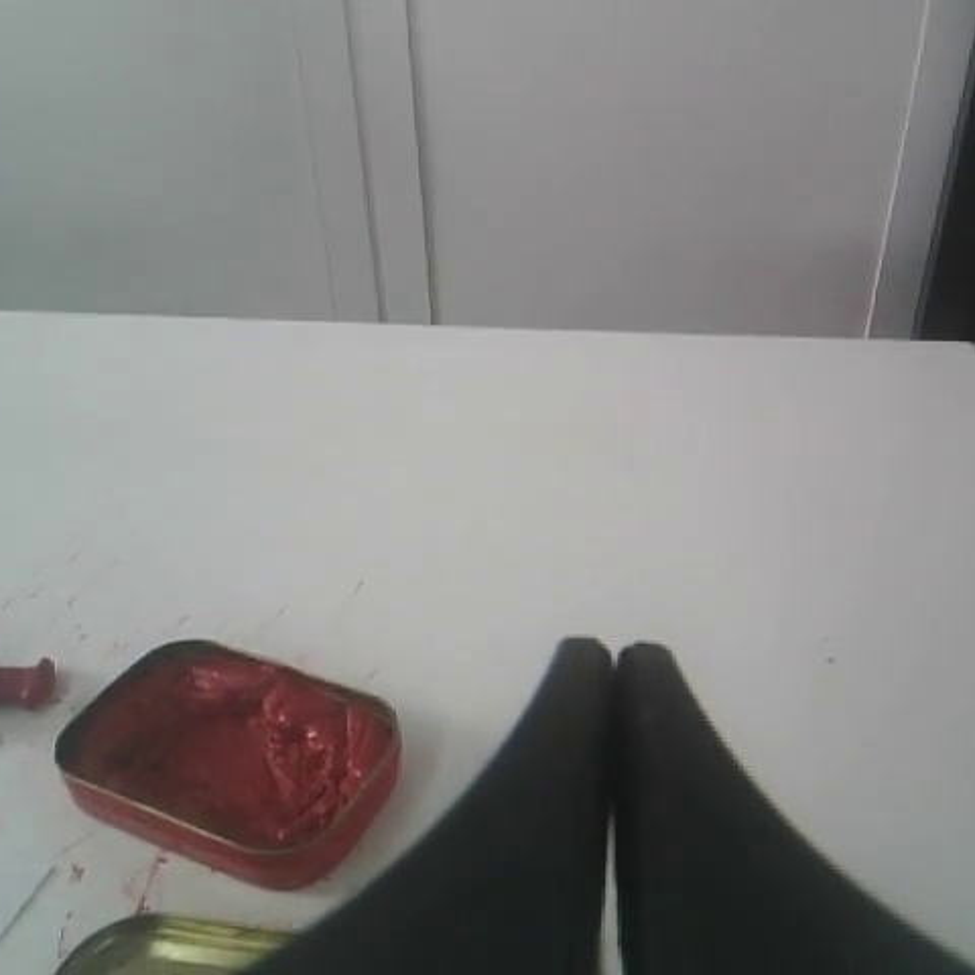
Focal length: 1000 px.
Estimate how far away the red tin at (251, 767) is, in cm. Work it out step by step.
Physical size ≈ 13.2 cm
Endpoints: (83, 709), (377, 811)
Size in pixels = sqrt((377 - 83)^2 + (811 - 709)^2) = 311 px
Distance = focal length * physical size / size in pixels = 1000 * 13.2 / 311 = 42.4 cm
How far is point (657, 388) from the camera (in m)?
0.69
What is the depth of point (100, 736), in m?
0.41
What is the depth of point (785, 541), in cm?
55.3
